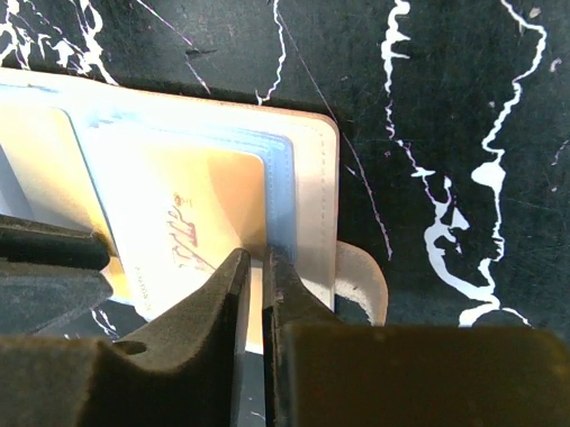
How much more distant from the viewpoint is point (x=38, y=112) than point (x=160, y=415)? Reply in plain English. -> Roughly 10.3 cm.
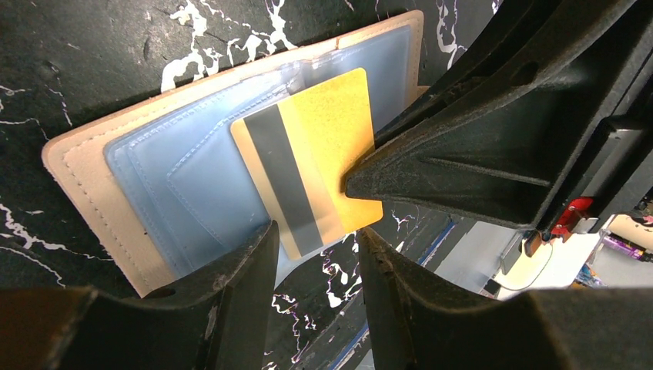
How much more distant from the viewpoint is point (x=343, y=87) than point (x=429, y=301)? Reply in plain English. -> Roughly 6.5 cm.
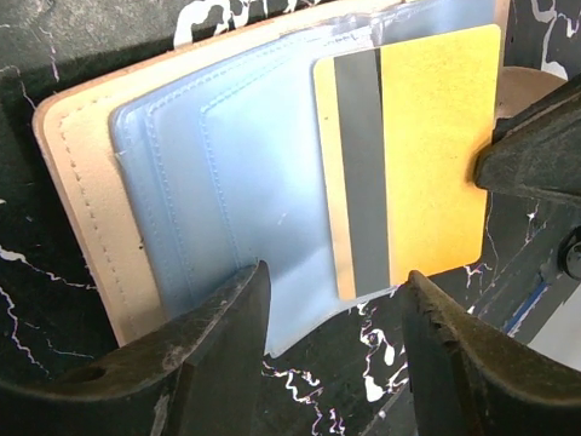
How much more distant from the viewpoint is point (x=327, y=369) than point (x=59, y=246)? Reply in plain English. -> Roughly 9.4 cm.
